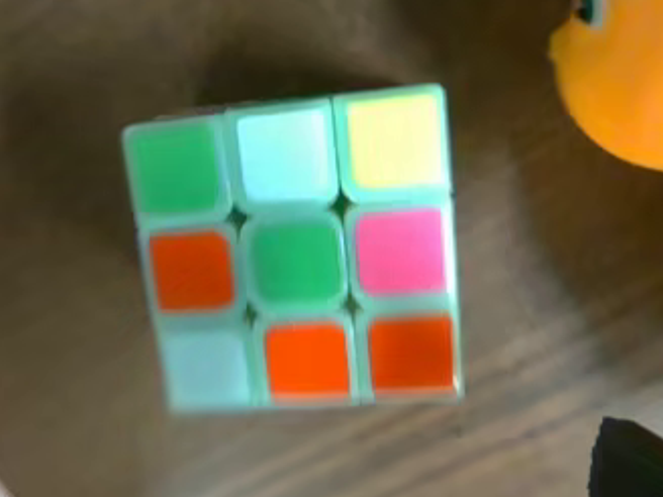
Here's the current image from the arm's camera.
<question>How wide is the colour cube seen at (294, 190) from the gripper's point of view in mm?</question>
<answer>57 millimeters</answer>
